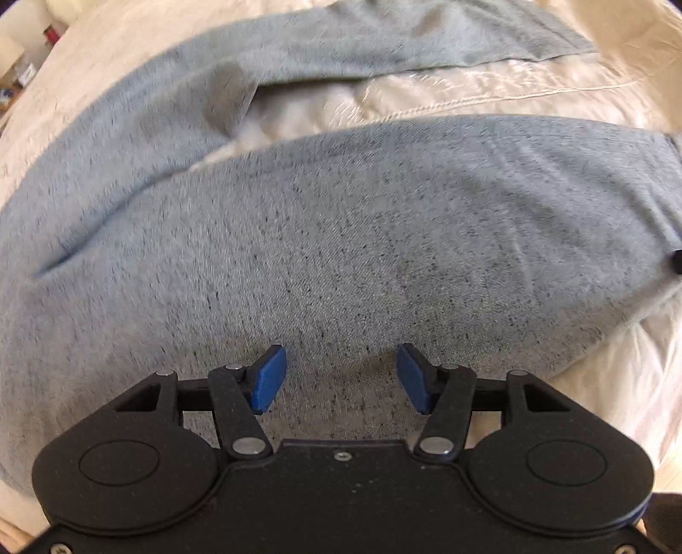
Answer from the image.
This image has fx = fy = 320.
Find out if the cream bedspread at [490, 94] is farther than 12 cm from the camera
Yes.
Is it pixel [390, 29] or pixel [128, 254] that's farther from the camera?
I'd go with pixel [390, 29].
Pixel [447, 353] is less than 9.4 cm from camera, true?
No.
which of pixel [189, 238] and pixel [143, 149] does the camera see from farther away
Pixel [143, 149] is the farther one.
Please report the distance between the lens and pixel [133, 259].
It's 17.0 cm away.
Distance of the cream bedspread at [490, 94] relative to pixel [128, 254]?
Approximately 28.3 cm.
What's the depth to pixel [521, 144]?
Somewhere near 17.3 cm.
